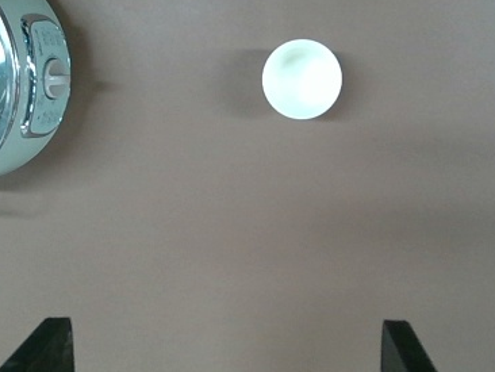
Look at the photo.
[request] Specify the displacement of the fingertips to the white cup, resolved along the gripper's left-right, up-down and forward-back axes. (in inches)
[reply] 2.0 inches right, 4.1 inches up and 14.3 inches forward
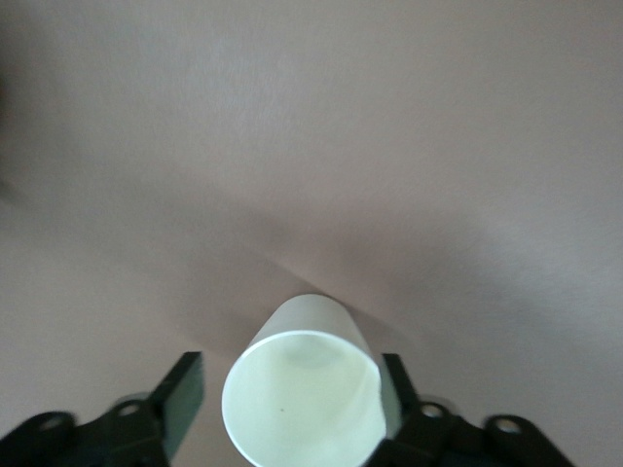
[request] Specify the displacement of the fingertips to the white cup, resolved along the gripper's left-right, up-down and forward-back axes. (in inches)
[reply] 0.1 inches right, 1.4 inches down and 2.2 inches forward
